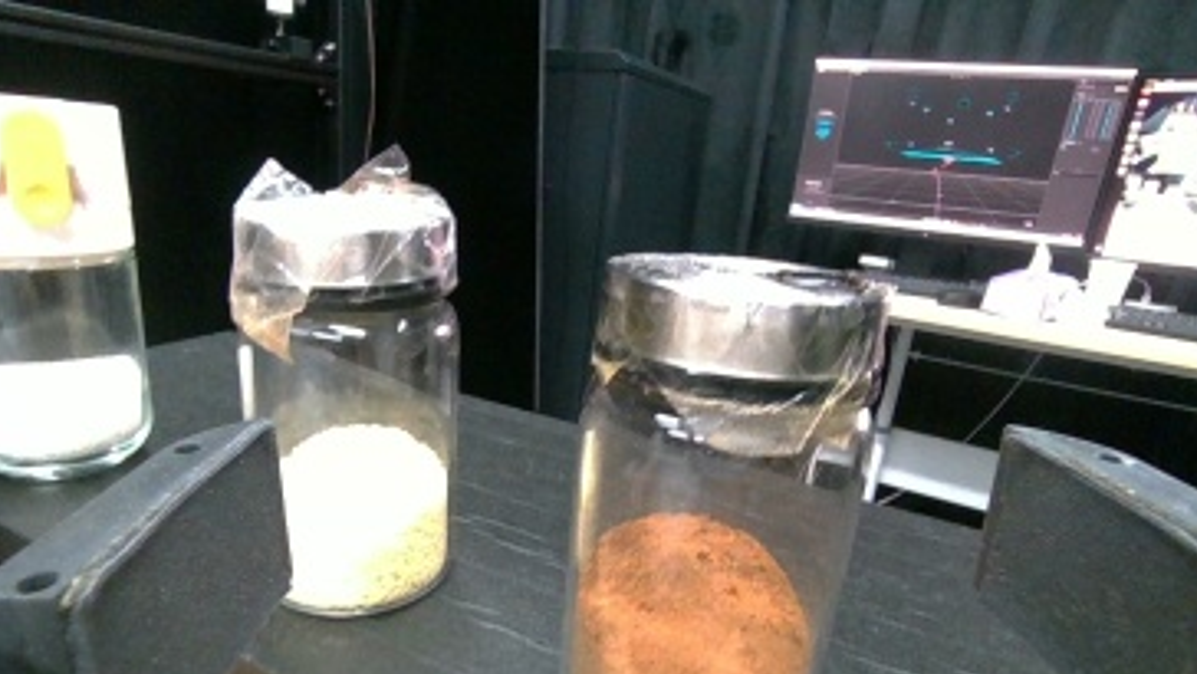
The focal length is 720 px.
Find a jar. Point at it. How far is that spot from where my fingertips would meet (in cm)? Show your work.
Where the fingertips would meet: pixel (620, 436), depth ≈ 11.2 cm
Jar: pixel (738, 337), depth ≈ 11.6 cm
Ahead = object depth − fingertip depth = 11.6 − 11.2 = 0.4 cm
Right of the fingertips ≈ 2.0 cm
Down from the fingertips ≈ -1.6 cm
Straight-line distance = √(ahead² + right² + down²) = √(0.4² + 2.0² + (-1.6)²) = 2.6 cm
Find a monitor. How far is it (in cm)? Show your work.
Position in the image: (955, 149)
Edges: (953, 234), (969, 64)
Span in pixels = √((969 − 953)² + (234 − 64)²) = 171 px
True span ≈ 34.7 cm
Distance = focal length × true span / span in pixels = 720 × 34.7 / 171 = 146.1 cm
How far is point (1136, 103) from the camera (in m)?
1.38
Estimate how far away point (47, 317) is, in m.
0.23
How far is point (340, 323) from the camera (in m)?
0.17
